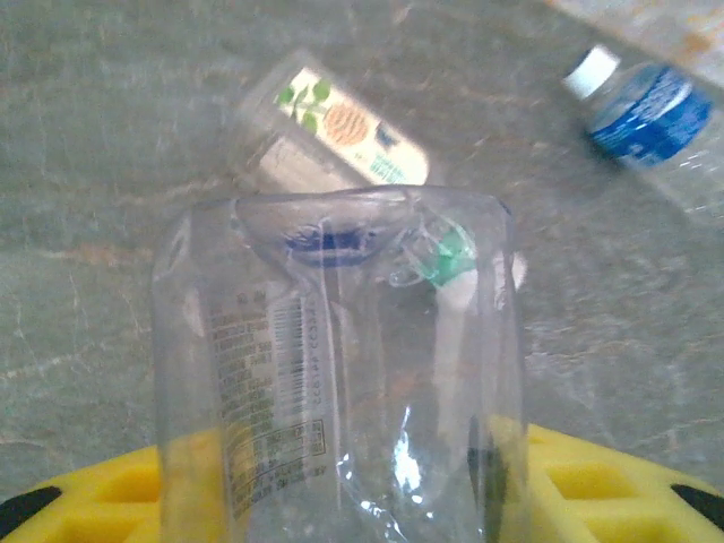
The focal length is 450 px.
Query: Grasp planning: width of the white cap at (x=600, y=65) (cm)?
Result: The estimated width of the white cap at (x=600, y=65) is 2.1 cm.
Query: How far is the blue-labelled bottle at (x=649, y=115) from me, looking through this camera (cm)?
Result: The range from the camera to the blue-labelled bottle at (x=649, y=115) is 29.6 cm.
Query: How far is the blue-labelled bottle at (x=649, y=115) to the white cap at (x=600, y=65) (cm)?
Result: From the blue-labelled bottle at (x=649, y=115) to the white cap at (x=600, y=65) it is 4.9 cm.
